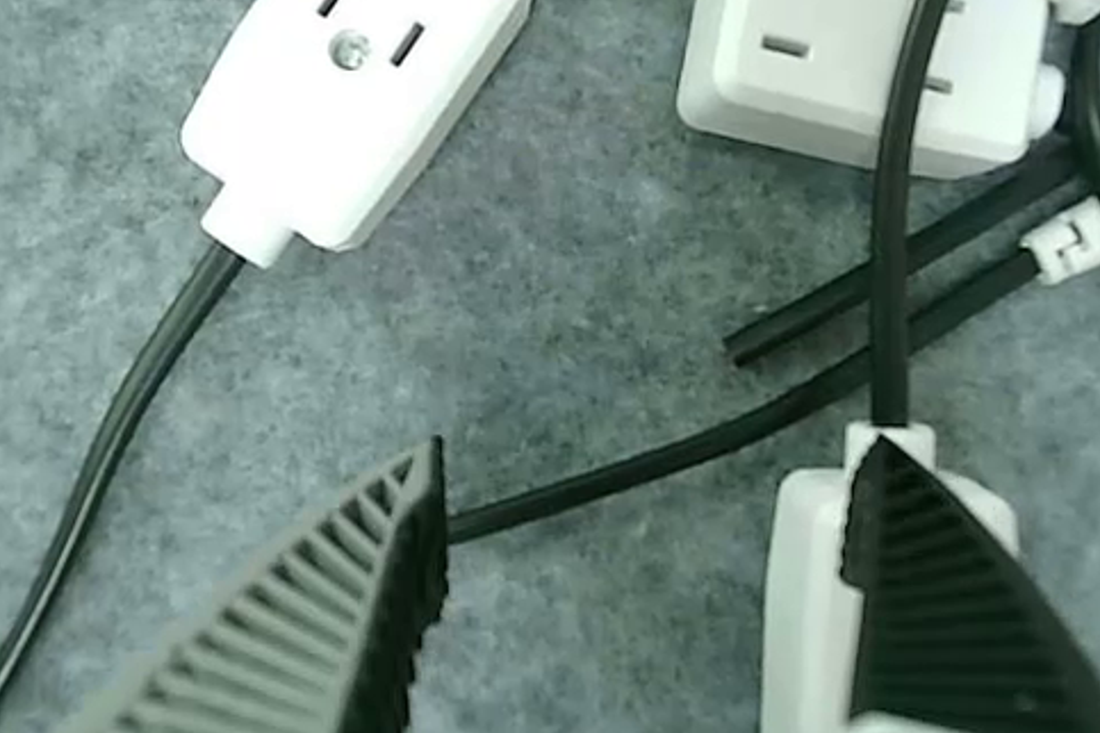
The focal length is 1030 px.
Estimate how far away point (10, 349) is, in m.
0.129
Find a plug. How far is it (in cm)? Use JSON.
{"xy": [392, 5], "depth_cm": 11.8}
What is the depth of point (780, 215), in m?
0.136
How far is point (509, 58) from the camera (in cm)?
13.2
